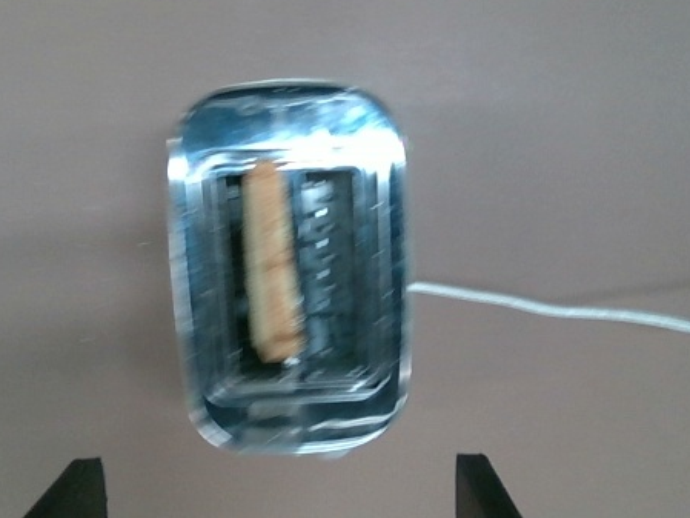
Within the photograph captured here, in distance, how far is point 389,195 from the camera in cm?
39.2

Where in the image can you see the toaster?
(286, 186)

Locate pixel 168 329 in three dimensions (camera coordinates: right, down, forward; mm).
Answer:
(-172, 69, 571)

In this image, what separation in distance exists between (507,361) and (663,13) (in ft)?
1.186

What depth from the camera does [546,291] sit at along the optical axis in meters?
0.594

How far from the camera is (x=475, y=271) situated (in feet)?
1.919

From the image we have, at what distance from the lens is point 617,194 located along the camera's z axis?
58.5cm

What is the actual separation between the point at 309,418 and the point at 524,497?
0.336 meters

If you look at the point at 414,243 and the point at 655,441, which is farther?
the point at 655,441

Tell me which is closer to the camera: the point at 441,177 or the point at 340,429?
the point at 340,429

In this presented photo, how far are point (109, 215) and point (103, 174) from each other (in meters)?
0.039

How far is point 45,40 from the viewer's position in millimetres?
519

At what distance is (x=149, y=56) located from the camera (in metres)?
0.529

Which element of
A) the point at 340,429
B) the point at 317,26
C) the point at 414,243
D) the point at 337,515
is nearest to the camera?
the point at 340,429

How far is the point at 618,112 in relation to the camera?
572mm

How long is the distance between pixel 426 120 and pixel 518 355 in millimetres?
250

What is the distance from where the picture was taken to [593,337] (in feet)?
1.990

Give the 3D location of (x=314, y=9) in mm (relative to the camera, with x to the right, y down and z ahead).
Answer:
(-28, -226, 534)
